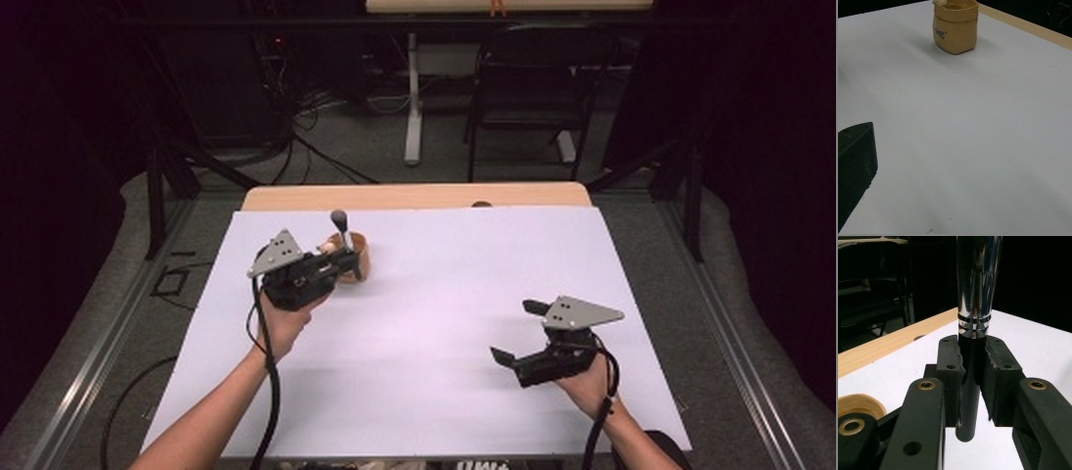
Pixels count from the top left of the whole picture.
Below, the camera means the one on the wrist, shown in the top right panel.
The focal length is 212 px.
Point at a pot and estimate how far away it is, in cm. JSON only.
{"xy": [955, 26], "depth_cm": 33.6}
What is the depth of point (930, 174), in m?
0.204
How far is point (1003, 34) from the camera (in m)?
0.434
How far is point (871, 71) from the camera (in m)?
0.336
